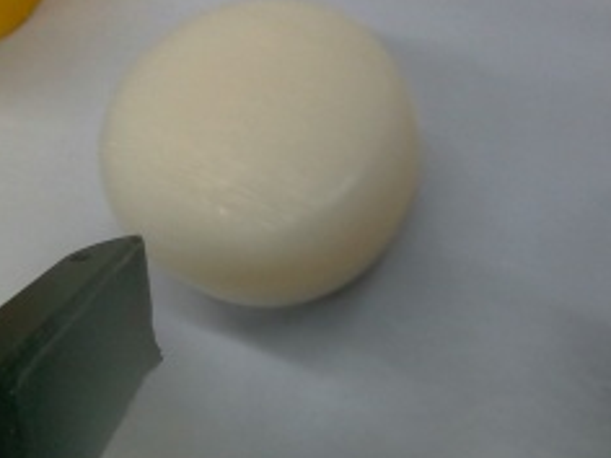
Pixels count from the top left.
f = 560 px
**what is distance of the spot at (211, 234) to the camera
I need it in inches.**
4.2 inches.

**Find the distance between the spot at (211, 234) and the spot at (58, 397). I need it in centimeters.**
4.4 centimeters.

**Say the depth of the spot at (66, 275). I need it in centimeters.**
8.2 centimeters.

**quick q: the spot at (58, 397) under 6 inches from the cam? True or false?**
True.

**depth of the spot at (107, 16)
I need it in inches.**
7.2 inches.

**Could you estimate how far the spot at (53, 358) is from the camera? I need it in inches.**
2.7 inches.

